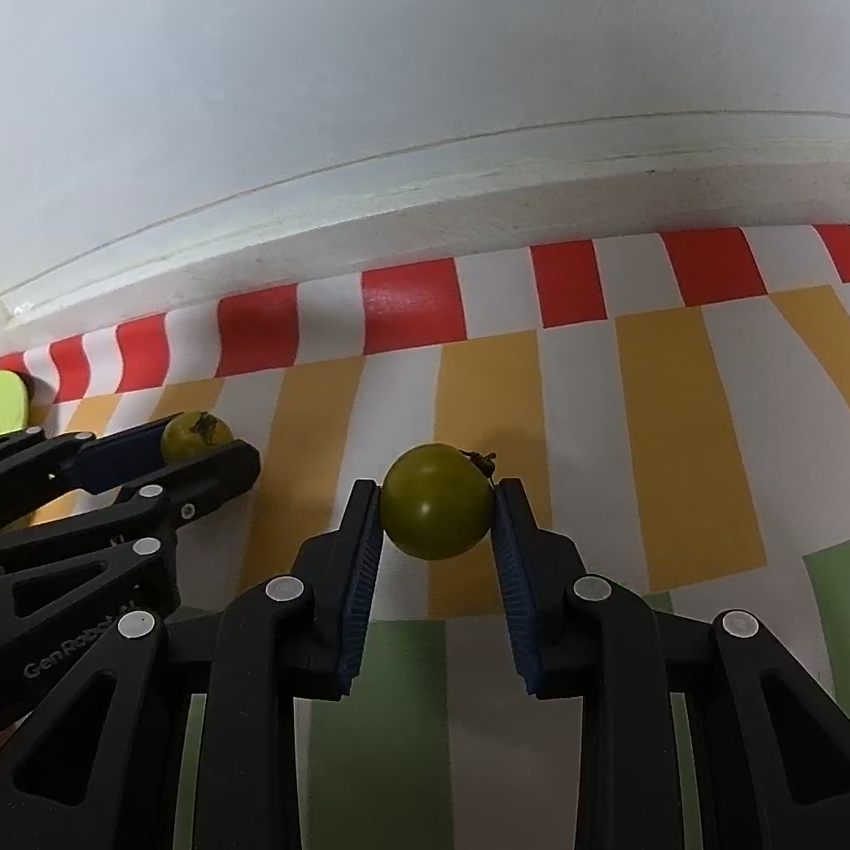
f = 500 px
Q1. What's the grasp width for the green tomato at (x=435, y=495)?
Options: 0.026m | 0.036m | 0.051m | 0.072m
A1. 0.026m

Q2. please estimate depth for the green tomato at (x=435, y=495)
Options: 0.063m | 0.179m | 0.106m
A2. 0.106m

Q3. Distance from the striped cloth at (x=788, y=425) to the green tomato at (x=435, y=495)?
Options: 0.080m | 0.033m | 0.051m | 0.124m
A3. 0.124m

